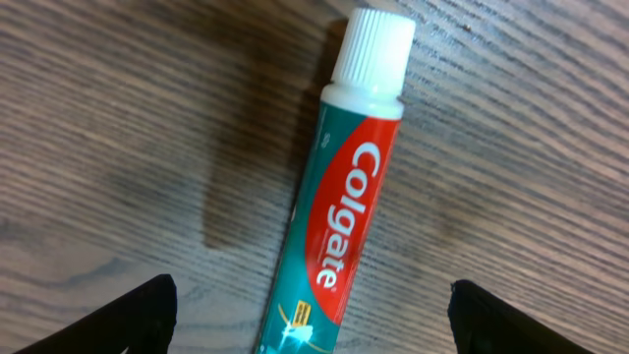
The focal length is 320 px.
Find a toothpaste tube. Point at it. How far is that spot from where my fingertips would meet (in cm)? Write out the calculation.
Where the fingertips would meet: at (312, 291), depth ~ 9.5 cm
Toothpaste tube: at (361, 111), depth ~ 7.5 cm
Forward = object depth - fingertip depth = 7.5 - 9.5 = -2.0 cm
Right of the fingertips ~ 1.2 cm
Down from the fingertips ~ -4.9 cm
Distance = sqrt(forward**2 + right**2 + down**2) = sqrt((-2.0)**2 + 1.2**2 + (-4.9)**2) = 5.4 cm
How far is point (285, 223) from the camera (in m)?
0.108
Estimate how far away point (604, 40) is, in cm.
8.8
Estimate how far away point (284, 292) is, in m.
0.100
